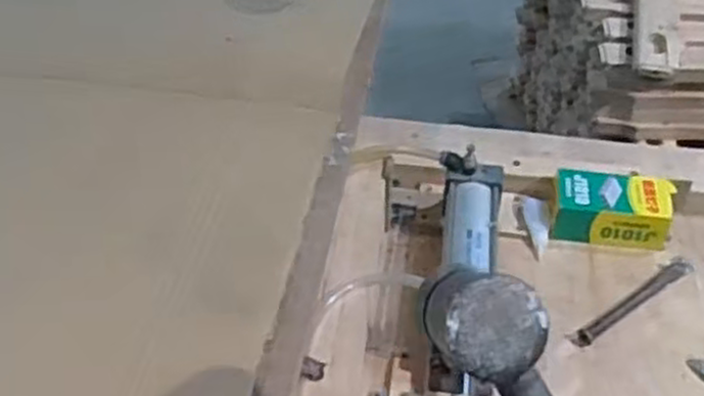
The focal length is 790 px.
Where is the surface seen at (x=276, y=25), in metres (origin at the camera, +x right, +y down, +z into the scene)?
(-0.080, -0.182, 0.834)

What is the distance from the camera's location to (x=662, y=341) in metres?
0.77

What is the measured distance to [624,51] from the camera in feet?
3.92

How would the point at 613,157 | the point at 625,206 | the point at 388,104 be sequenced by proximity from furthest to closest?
the point at 388,104 > the point at 613,157 > the point at 625,206

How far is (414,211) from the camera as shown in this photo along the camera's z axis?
894 mm

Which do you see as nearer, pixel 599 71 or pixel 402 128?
pixel 402 128

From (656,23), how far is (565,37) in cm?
24.6

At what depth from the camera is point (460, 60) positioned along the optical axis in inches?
86.24

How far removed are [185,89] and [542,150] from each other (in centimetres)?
44.7

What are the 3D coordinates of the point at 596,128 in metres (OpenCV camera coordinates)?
(0.410, -0.117, 1.322)

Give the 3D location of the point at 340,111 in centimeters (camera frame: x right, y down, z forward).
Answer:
(-1.1, -8.6, 78.1)

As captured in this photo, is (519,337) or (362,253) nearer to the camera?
(519,337)

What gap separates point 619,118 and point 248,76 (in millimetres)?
726

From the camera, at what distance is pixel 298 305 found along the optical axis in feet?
2.03

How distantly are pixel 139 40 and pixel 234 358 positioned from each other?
0.40 metres

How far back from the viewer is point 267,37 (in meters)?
0.82

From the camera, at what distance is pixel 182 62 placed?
0.81 metres

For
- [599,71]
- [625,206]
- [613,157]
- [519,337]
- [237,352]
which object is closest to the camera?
[519,337]

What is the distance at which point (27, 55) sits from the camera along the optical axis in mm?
811

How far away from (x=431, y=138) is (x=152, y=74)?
34.9 centimetres

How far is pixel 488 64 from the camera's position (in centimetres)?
218.9

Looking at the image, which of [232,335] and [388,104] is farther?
[388,104]

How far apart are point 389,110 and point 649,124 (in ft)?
3.31
